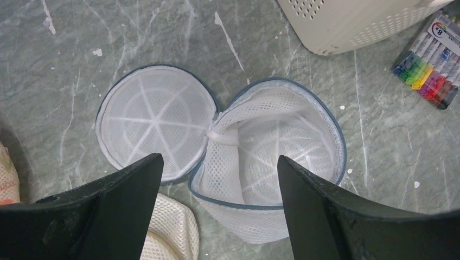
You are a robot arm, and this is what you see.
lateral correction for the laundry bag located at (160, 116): 84 millimeters to the left.
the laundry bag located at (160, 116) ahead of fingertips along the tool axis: 124 millimeters.
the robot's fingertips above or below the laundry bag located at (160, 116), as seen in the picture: Below.
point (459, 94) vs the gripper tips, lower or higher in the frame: Higher.
